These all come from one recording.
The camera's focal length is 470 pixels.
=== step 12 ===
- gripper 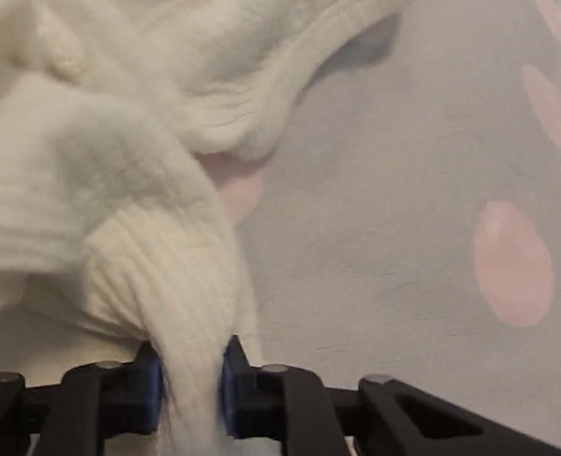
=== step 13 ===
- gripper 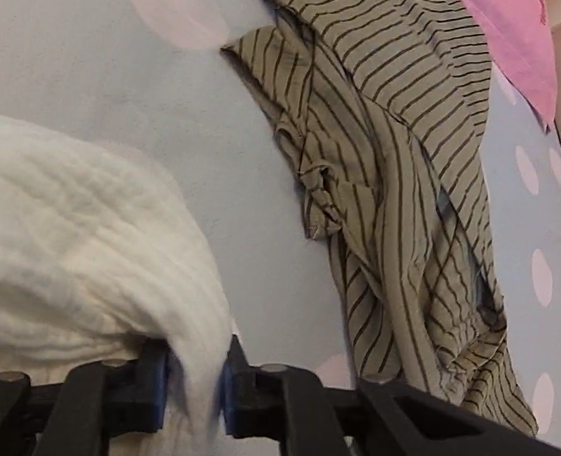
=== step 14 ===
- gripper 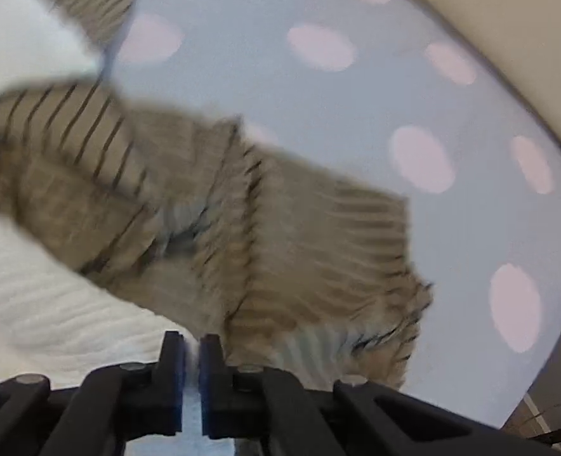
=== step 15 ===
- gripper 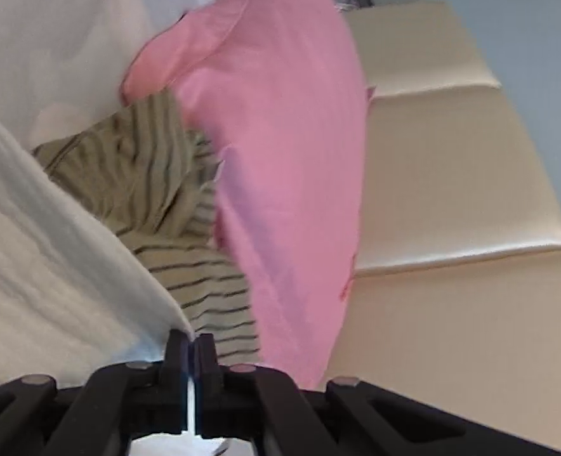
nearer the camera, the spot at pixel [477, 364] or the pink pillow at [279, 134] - the pink pillow at [279, 134]
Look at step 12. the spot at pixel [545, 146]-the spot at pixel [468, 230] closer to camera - the spot at pixel [468, 230]
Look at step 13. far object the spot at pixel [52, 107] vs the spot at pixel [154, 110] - the spot at pixel [154, 110]
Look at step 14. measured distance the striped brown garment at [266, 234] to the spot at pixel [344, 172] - 10.4 cm
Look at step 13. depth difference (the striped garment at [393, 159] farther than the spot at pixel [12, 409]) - 20.6 cm
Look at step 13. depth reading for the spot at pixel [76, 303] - 10.9 cm
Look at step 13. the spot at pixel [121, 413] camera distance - 8.3 cm
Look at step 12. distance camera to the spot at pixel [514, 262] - 22.9 cm
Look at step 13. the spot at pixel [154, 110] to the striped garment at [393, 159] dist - 14.0 cm
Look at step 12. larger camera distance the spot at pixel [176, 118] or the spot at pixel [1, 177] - the spot at pixel [176, 118]
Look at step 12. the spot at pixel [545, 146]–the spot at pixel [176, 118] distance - 24.2 cm
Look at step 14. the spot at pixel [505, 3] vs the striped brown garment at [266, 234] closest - the striped brown garment at [266, 234]
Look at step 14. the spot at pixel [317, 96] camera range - 39.2 cm
